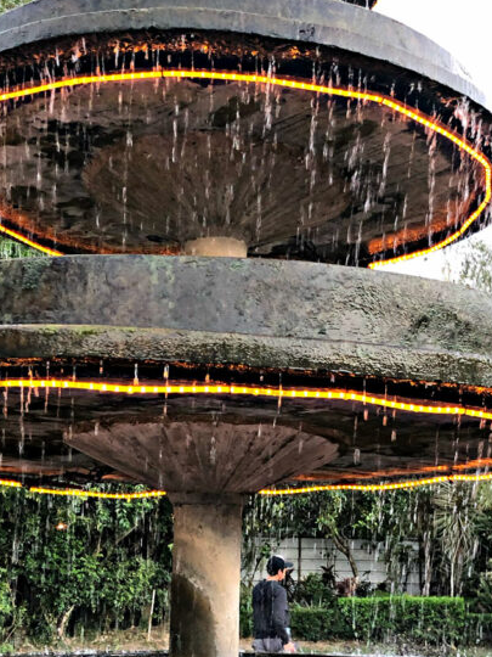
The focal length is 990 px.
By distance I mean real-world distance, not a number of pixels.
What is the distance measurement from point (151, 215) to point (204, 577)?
2844 millimetres

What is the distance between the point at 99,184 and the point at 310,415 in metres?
2.78

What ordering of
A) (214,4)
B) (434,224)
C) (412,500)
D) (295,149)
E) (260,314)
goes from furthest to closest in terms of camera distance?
(412,500)
(434,224)
(295,149)
(214,4)
(260,314)

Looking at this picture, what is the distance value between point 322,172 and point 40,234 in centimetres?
292

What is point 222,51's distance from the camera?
596cm

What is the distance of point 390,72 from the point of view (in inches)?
239

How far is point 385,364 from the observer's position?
454 cm

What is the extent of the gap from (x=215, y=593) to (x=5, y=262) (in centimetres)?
325

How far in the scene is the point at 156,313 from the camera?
182 inches

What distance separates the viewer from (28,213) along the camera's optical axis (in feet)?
27.8

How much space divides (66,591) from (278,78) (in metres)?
16.8

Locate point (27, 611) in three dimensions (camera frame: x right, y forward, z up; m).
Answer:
(-4.63, 20.61, -5.96)

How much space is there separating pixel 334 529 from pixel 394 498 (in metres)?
2.06

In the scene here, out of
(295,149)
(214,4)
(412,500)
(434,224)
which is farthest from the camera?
(412,500)

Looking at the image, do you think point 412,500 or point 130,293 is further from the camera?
point 412,500

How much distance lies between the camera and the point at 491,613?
26.3 meters

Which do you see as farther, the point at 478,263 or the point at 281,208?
the point at 478,263

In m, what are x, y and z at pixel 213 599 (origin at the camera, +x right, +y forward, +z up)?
(-0.24, 7.02, -1.96)

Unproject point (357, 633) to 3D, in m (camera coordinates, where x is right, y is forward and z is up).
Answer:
(3.04, 26.09, -8.29)

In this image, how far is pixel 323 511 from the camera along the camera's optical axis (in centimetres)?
2779

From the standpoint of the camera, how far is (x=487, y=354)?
4.85m

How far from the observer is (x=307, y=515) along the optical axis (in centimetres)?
2873

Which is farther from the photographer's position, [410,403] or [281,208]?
[281,208]
